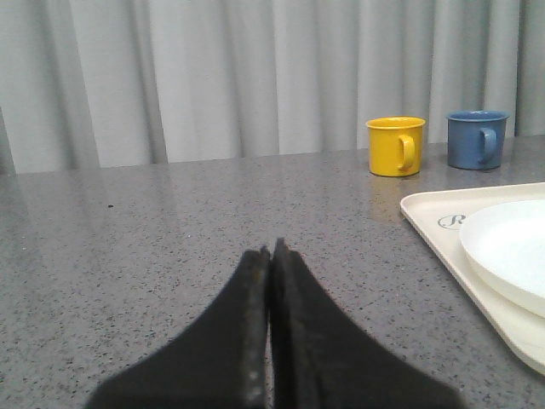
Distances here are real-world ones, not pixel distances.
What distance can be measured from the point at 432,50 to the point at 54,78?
2.056 ft

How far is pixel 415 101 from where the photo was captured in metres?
0.718

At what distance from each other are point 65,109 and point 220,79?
0.888ft

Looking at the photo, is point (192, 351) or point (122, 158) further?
point (122, 158)

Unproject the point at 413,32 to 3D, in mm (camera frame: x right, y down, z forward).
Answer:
(228, -248, 684)

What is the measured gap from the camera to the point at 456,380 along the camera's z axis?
218 millimetres

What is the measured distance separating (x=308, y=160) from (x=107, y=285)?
16.08 inches

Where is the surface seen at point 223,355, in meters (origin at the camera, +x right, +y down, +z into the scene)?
(-0.008, 0.027, 0.067)

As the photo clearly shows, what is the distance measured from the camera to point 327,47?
69.0cm

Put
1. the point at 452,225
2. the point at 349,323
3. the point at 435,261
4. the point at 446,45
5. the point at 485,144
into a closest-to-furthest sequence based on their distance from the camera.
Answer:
1. the point at 349,323
2. the point at 435,261
3. the point at 452,225
4. the point at 485,144
5. the point at 446,45

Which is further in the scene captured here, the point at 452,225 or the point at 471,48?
the point at 471,48

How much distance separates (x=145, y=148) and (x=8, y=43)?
0.259m

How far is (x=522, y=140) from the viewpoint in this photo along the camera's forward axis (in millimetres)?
690

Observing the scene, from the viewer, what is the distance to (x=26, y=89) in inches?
26.84

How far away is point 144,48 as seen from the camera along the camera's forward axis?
2.249 feet

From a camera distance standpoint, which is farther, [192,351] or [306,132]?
[306,132]

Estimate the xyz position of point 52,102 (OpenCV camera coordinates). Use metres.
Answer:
(-0.366, -0.137, 0.697)

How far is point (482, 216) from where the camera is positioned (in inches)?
14.25

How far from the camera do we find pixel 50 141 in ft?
2.335

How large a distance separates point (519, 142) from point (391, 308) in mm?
531

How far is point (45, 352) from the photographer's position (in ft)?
0.879

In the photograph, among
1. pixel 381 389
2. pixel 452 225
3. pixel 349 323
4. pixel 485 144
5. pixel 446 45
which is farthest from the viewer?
pixel 446 45

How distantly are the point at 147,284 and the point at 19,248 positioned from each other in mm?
186
